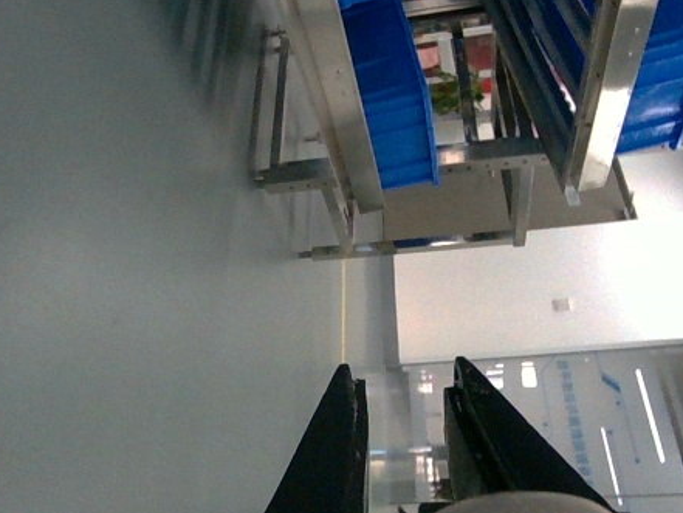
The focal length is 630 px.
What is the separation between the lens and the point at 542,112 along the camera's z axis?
66.22 inches

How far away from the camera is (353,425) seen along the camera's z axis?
82 mm

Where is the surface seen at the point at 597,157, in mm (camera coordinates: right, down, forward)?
(597, -233, 1442)

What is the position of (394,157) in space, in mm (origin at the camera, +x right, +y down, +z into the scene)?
(129, -245, 1522)

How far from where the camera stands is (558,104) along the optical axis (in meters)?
1.608

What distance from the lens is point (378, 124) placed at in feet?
4.652

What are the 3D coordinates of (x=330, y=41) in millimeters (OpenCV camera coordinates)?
(-21, -405, 1154)

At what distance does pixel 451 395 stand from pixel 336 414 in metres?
0.025

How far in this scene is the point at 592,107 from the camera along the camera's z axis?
1.293m

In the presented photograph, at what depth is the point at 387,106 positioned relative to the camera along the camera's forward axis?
136.8 centimetres

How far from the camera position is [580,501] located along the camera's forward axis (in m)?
0.069

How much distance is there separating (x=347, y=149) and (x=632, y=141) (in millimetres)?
666

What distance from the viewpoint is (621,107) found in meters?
1.290

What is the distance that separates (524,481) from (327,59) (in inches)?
46.99

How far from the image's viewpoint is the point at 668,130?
4.653 ft
